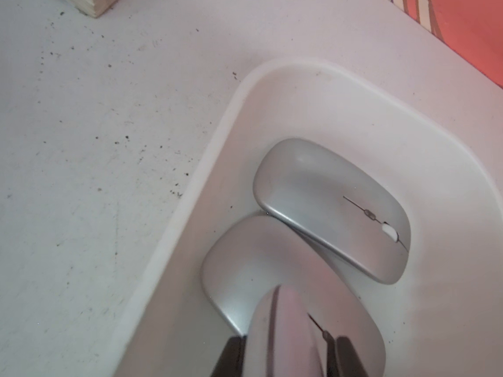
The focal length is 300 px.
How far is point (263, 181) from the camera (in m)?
0.18
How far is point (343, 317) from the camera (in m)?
0.15
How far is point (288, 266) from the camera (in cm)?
15.4
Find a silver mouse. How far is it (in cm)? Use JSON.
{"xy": [313, 189], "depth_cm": 18.8}
